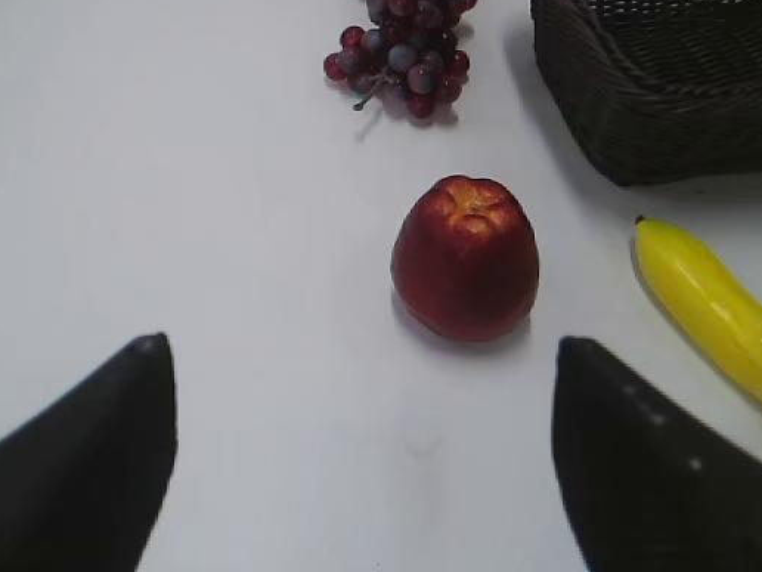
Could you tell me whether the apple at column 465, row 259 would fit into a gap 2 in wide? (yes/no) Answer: no
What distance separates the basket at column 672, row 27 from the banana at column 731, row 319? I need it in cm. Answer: 26.6 cm
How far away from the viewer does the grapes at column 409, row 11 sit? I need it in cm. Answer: 46.7 cm
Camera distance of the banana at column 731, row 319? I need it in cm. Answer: 36.1 cm
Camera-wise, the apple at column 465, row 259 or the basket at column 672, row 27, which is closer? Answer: the apple
